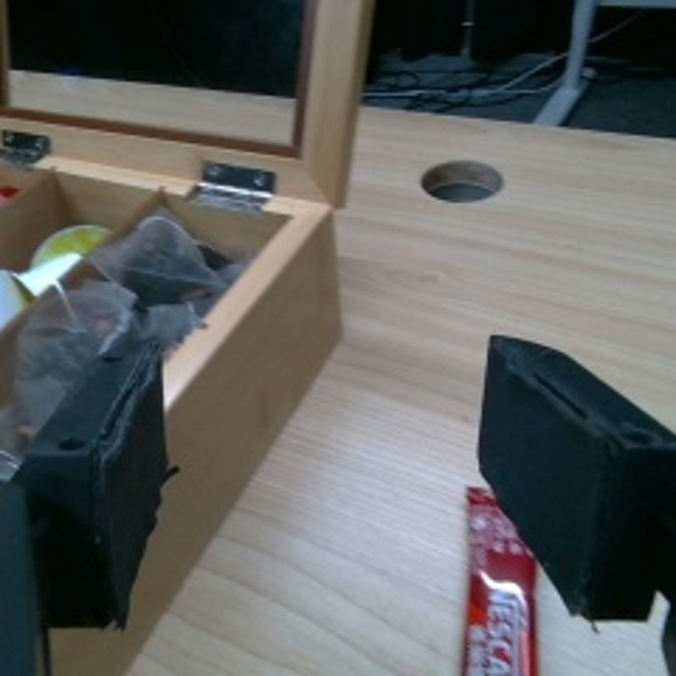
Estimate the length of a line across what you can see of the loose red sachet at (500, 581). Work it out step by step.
True size ≈ 2.1 cm
Edge pixels: (466, 581), (536, 581)
Size in the image = 536 - 466 = 70 px
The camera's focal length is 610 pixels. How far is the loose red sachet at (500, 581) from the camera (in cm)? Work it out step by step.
Depth = focal length × true size / size in the image = 610 × 2.1 / 70 = 18.3 cm
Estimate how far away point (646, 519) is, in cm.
7.0
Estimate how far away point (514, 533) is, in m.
0.204
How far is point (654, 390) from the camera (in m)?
0.251
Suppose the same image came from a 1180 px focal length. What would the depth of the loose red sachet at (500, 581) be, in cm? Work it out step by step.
Depth = focal length × true size / size in the image = 1180 × 2.1 / 70 = 35.4 cm
